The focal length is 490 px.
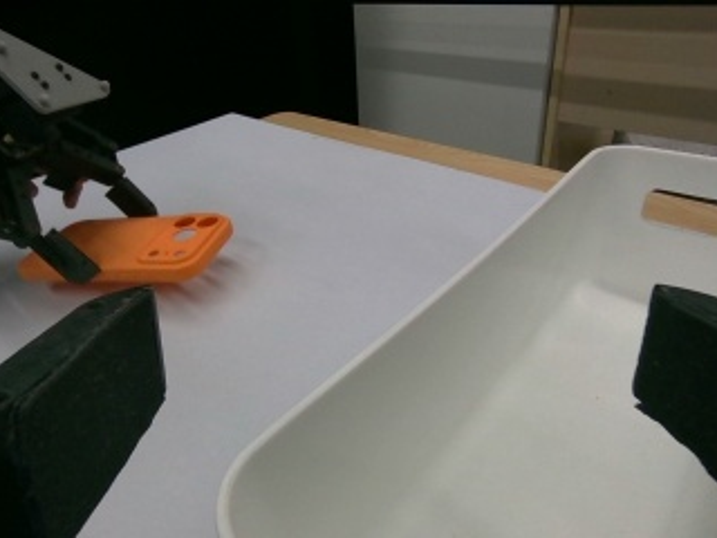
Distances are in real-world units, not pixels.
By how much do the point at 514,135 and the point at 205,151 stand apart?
1.220 m

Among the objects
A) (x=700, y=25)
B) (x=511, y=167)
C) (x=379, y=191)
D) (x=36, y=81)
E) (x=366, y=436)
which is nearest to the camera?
(x=366, y=436)

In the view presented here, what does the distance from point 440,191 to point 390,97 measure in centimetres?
148.6

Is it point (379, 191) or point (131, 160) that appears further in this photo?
point (131, 160)

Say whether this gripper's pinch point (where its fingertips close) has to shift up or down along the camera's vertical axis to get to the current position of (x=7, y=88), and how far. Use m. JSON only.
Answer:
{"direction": "up", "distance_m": 0.116}

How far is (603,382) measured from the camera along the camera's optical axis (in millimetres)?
250

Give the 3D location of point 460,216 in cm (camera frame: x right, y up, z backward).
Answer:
(8.6, 4.5, -41.4)

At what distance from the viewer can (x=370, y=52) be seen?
1.789m

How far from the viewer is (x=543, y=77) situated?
1.418m

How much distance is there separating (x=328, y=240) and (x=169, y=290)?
127mm

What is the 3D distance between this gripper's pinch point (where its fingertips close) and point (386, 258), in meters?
0.256

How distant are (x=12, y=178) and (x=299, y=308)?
203 mm

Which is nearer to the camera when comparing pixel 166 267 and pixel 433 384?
pixel 433 384

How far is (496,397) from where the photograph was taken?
0.245 meters

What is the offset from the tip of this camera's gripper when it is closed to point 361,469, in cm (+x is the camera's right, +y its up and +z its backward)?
(-0.6, -6.4, -5.7)

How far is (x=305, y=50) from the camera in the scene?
1.561 metres

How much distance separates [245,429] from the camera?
0.246m

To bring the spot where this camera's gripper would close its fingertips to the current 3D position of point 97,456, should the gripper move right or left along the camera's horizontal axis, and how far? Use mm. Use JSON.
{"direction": "left", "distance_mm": 45}

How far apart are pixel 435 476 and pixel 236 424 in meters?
0.103

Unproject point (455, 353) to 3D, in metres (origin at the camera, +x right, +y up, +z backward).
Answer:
(0.040, -0.034, -0.200)

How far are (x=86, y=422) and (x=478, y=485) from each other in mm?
183

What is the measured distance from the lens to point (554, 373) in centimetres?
25.8

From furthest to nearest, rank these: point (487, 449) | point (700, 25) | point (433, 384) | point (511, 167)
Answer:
1. point (700, 25)
2. point (511, 167)
3. point (487, 449)
4. point (433, 384)

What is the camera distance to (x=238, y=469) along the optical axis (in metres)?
0.119

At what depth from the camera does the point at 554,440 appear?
0.224 metres

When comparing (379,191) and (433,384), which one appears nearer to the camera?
(433,384)

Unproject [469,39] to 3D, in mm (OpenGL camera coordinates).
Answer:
(346, 716, -1513)
